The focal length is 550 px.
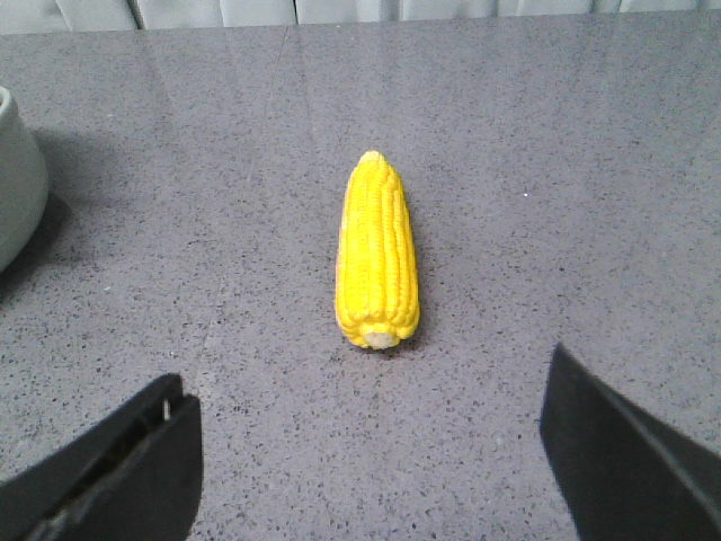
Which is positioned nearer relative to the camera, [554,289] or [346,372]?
[346,372]

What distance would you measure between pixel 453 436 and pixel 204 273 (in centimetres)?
20.7

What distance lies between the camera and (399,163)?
0.481m

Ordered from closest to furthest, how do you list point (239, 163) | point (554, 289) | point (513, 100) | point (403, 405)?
point (403, 405) → point (554, 289) → point (239, 163) → point (513, 100)

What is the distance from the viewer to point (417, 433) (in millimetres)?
307

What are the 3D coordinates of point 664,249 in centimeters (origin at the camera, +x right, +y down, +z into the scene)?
(21.7, -0.5, 39.6)

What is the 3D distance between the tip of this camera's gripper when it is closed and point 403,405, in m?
0.211

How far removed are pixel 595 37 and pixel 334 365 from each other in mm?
509

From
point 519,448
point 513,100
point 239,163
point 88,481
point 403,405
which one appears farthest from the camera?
point 513,100

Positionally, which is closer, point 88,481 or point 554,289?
point 88,481

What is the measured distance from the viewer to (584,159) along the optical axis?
1.555 ft

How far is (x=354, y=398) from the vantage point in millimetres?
324

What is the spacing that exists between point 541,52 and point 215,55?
363 mm

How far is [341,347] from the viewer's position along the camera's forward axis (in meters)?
0.349

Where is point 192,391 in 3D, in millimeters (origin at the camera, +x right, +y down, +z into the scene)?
(-98, 80, 332)

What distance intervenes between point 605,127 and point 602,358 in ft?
0.845

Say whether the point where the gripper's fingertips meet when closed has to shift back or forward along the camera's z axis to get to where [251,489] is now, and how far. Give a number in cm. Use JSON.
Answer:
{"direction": "forward", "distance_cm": 17.3}

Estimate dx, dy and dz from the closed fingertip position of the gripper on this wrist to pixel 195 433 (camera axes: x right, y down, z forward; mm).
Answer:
(-36, 4, -3)

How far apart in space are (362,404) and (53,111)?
0.457 meters

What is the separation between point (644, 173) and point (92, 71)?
0.569 metres

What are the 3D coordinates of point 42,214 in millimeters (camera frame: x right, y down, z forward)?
(-237, -32, 422)

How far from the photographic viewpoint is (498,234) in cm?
41.4

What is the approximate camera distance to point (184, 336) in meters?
0.360

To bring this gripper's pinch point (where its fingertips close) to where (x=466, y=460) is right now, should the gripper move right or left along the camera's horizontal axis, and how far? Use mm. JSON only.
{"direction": "right", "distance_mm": 55}

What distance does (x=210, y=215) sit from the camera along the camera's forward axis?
44.3 cm

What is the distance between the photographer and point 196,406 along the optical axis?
0.375ft

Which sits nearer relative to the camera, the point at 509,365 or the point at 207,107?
the point at 509,365
